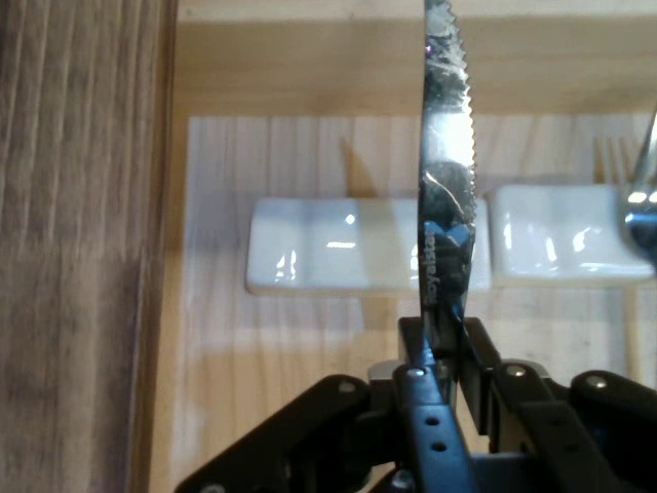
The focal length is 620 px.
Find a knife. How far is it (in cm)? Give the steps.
Location: (446, 200)
Edges: (419, 178), (473, 178)
Size in the image = 473 − 419 = 54 px
Actual size ≈ 1.4 cm
Distance from the camera = focal length × actual size ÷ size in the image = 620 × 1.4 ÷ 54 = 16.1 cm
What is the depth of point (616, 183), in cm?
28.2
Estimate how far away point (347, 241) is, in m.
0.267
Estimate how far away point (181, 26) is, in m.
0.220
